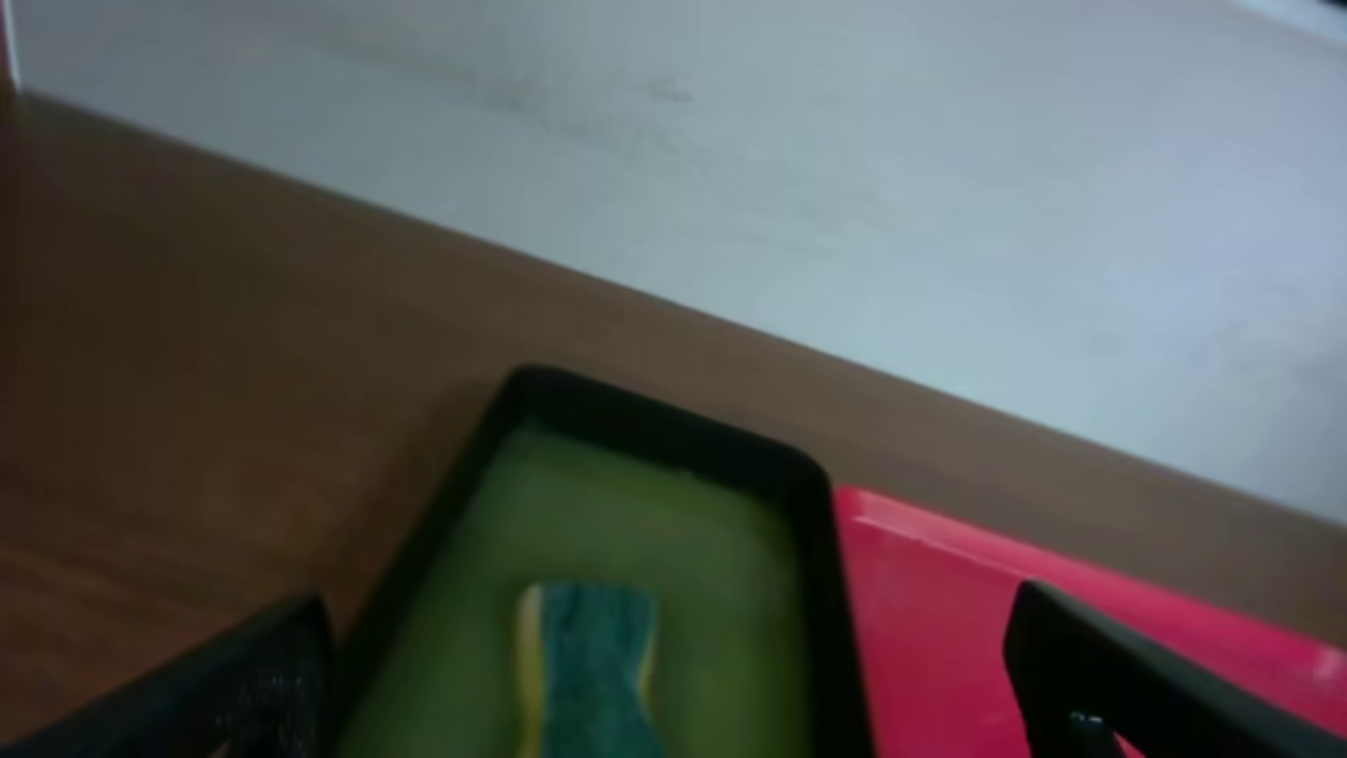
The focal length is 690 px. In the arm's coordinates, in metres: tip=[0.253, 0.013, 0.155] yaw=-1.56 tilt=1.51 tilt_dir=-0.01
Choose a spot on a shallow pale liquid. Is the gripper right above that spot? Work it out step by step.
Shallow pale liquid: at (581, 514)
Going straight down, the gripper lands: below the picture
Offset right in the picture ≈ 0.006 m
Offset up in the picture ≈ 0.205 m
Picture right, in the arm's axes = (cos(yaw), sin(yaw)) = (cos(-1.56), sin(-1.56)) = (0.011, -1.000)
Picture up, in the arm's axes = (-sin(yaw), cos(yaw)) = (1.000, 0.011)
Move = offset right × picture right + offset up × picture up = 0.006 × (0.011, -1.000) + 0.205 × (1.000, 0.011) = (0.205, -0.004) m
New position = tip + move = (0.253, 0.013) + (0.205, -0.004) = (0.458, 0.009) m
Distance to move = √(0.205² + (-0.004)²) = 0.205 m
Lined up (within 0.02 m)? 0.205 ≥ 0.02, so no
